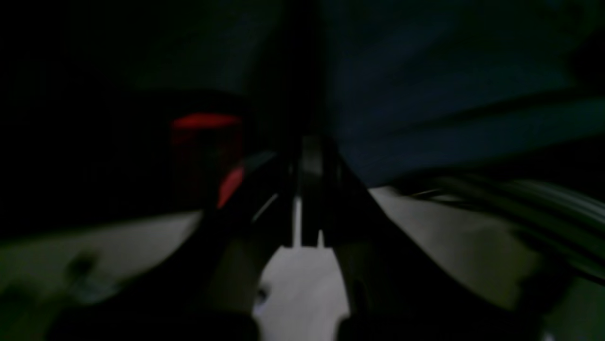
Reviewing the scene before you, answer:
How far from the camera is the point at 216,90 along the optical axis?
14.6 cm

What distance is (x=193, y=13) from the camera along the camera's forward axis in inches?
5.08

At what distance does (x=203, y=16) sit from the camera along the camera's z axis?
131 millimetres

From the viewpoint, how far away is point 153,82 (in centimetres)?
13.5

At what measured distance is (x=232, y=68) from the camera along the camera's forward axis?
144 mm

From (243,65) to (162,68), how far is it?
4.2cm

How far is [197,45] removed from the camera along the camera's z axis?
0.135m

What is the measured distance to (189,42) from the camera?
0.133m

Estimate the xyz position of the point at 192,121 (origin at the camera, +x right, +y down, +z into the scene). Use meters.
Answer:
(-0.067, -0.030, 0.148)

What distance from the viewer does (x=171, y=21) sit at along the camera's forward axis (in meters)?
0.127

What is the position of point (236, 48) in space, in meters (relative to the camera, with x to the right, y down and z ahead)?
(-0.039, -0.068, 0.141)

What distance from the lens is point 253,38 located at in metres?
0.141

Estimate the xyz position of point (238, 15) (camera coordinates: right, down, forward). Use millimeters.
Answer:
(-36, -83, 135)
